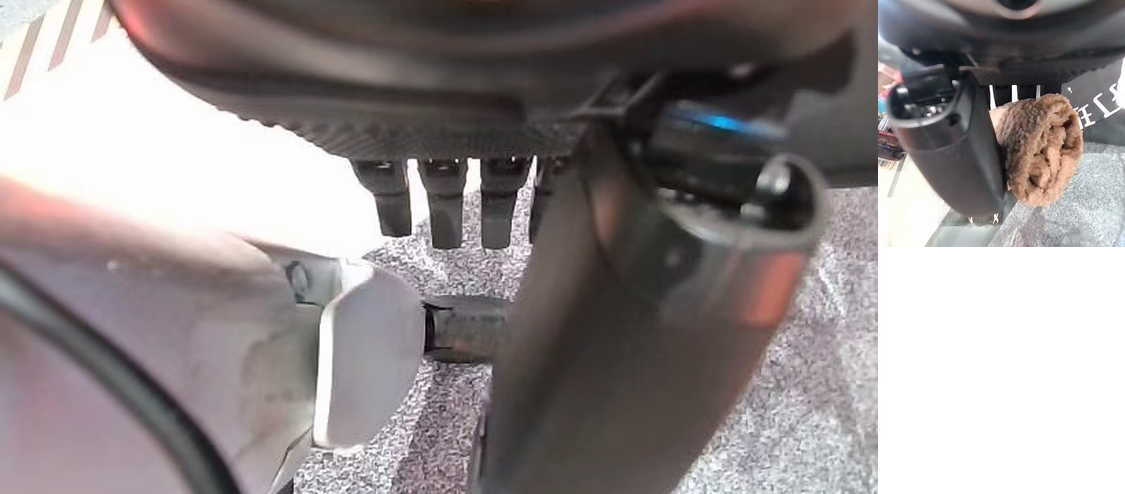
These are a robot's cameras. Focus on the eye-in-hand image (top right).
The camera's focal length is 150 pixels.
Pixel (925, 56) vs pixel (1045, 190), which is nearer the lens?
[a] pixel (925, 56)
[b] pixel (1045, 190)
[a]
What's the distance to pixel (1044, 87) from the camera position?
[a] 90 mm
[b] 154 mm
[a]
Quick one: depth of pixel (1015, 183)?
[a] 73 mm
[b] 168 mm
[c] 111 mm
[d] 255 mm
[a]
How far is it from pixel (1002, 78) over to pixel (1009, 113)?
[a] 48 mm
[b] 164 mm
[c] 26 mm
[d] 89 mm
[c]
